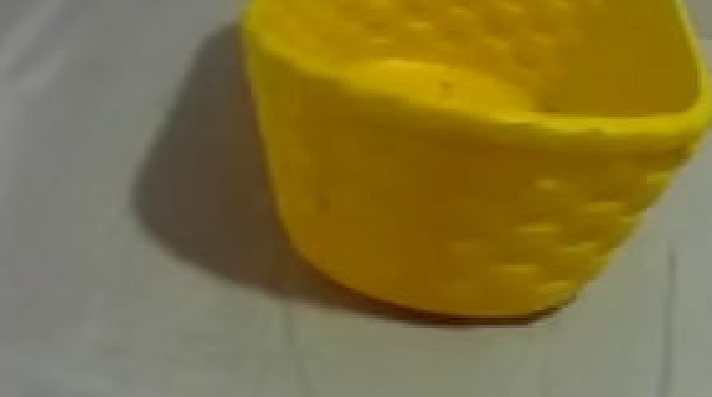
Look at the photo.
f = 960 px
Tell me how far into the scene the point at (155, 239) sits, measured from the camera.
Seen from the camera, the point at (155, 239) lies at a depth of 42.3 cm.
So how far away from us is the point at (110, 115) in this picture?
The distance between the camera and the point at (110, 115) comes out to 49.2 cm.
Estimate the distance between the camera and the point at (542, 254).
The point at (542, 254) has a depth from the camera of 37.3 cm.
I want to know how far the point at (408, 298) is from the camera.
The depth of the point at (408, 298) is 39.7 cm.
Can you tell how far the point at (678, 112) is from the camera?
The camera sees the point at (678, 112) at a depth of 37.6 cm.
